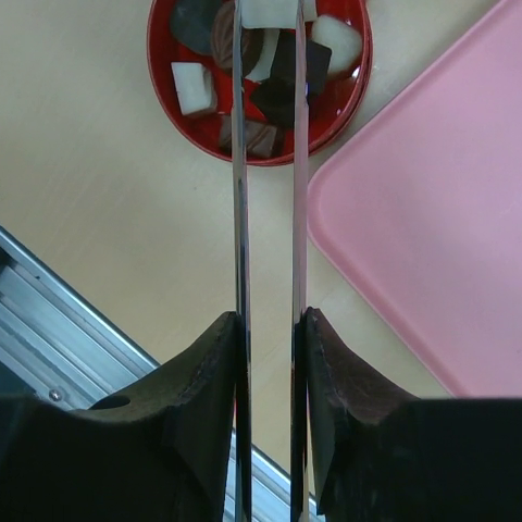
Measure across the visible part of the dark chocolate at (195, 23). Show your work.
Actual size ≈ 2.1 cm
Opposite edges: (171, 19), (211, 27)
Size in the image = √((211 − 171)² + (27 − 19)²) = 41 px
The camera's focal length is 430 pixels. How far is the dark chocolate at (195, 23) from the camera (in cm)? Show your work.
Distance = focal length × actual size / size in the image = 430 × 2.1 / 41 = 22.0 cm
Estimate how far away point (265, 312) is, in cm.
28.3
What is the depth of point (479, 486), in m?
0.03
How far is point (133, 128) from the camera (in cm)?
26.7
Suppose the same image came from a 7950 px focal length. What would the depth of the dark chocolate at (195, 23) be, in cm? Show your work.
Distance = focal length × actual size / size in the image = 7950 × 2.1 / 41 = 407.2 cm
